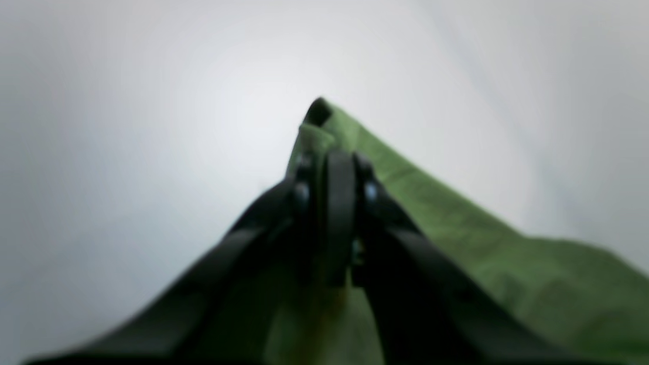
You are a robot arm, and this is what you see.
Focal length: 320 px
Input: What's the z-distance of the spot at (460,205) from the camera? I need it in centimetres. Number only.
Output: 19.5
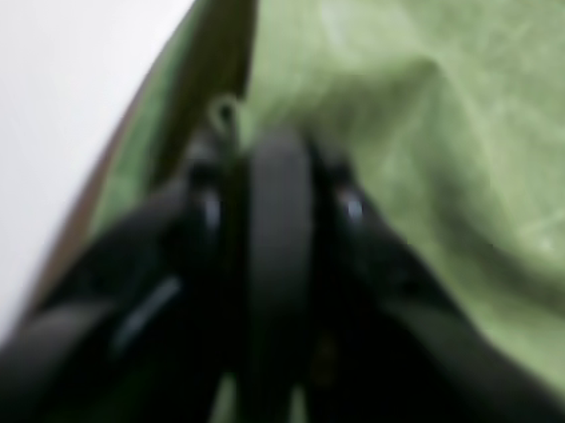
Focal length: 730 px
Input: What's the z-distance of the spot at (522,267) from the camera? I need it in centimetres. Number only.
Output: 16.7
